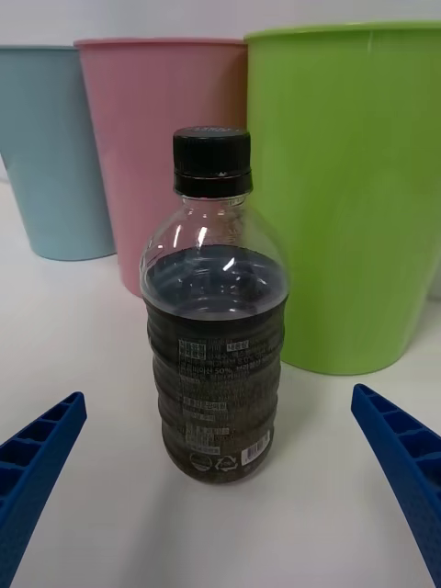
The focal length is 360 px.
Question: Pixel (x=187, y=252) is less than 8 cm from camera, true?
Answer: No

